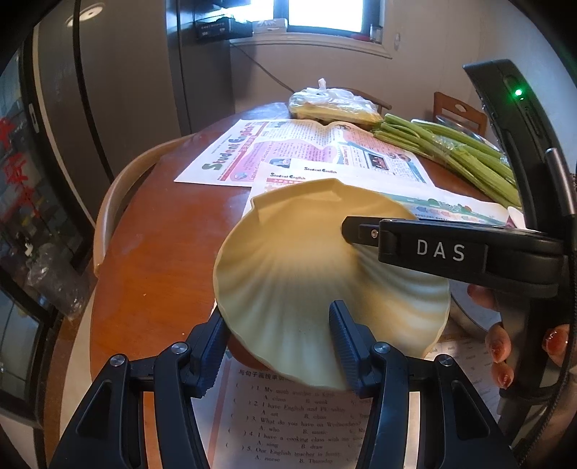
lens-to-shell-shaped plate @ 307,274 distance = 0.141 metres
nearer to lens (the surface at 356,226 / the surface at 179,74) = the surface at 356,226
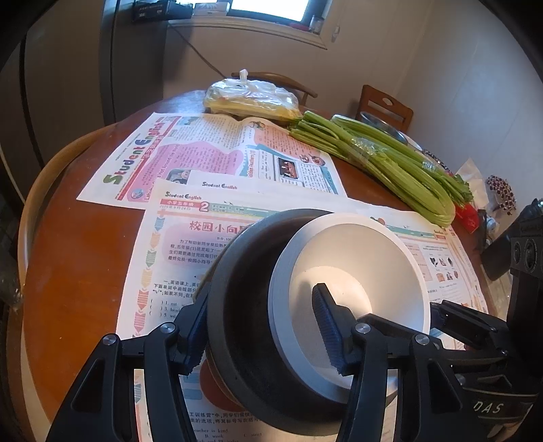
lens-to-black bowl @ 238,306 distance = 0.098 metres
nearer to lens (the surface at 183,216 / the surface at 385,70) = the surface at 183,216
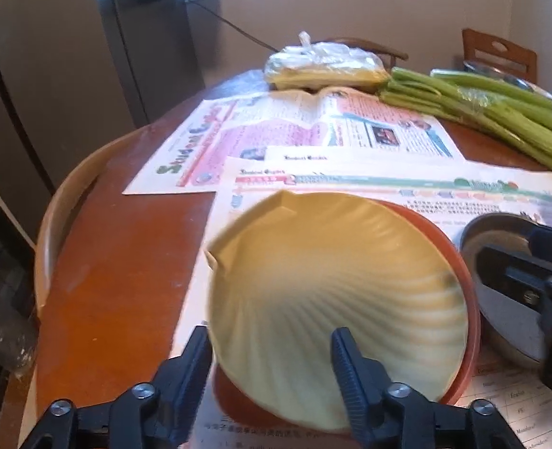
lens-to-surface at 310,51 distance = 0.459 metres
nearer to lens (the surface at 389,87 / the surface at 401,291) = the surface at 401,291
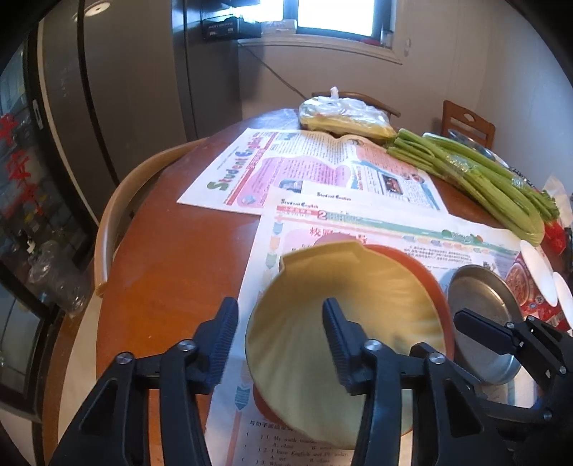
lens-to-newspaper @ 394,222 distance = 0.240 metres
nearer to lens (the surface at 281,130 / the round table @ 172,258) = the round table @ 172,258
